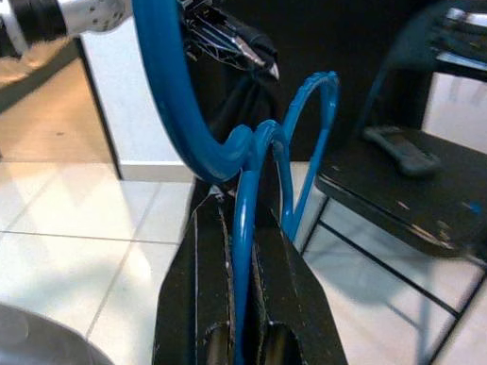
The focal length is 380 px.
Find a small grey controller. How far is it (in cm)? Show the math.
Position in the image: (415, 163)
Edge pixels: (371, 127), (431, 174)
Size in the image = √((431 − 371)² + (174 − 127)²) = 76 px
Physical size ≈ 18.1 cm
Distance from the camera = focal length × physical size ÷ size in the image = 380 × 18.1 ÷ 76 = 90.5 cm
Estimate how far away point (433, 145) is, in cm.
91.8
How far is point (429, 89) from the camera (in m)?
1.111
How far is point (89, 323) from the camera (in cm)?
95.9
